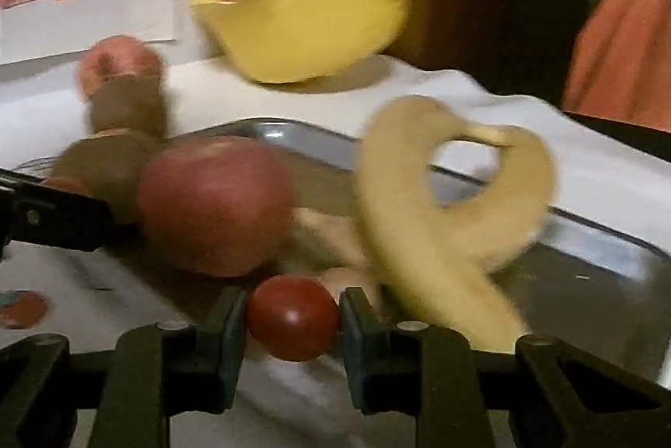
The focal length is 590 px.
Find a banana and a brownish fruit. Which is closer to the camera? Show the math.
Banana: at (435, 256), depth ≈ 21.2 cm
Brownish fruit: at (214, 200), depth ≈ 23.5 cm
Depths: 21.2 < 23.5
Answer: banana
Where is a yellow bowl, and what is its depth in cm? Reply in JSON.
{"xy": [335, 9], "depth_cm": 44.5}
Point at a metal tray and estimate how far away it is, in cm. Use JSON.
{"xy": [596, 288], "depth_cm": 25.2}
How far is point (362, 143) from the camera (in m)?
0.253
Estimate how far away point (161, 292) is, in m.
0.245
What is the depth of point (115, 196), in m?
0.271
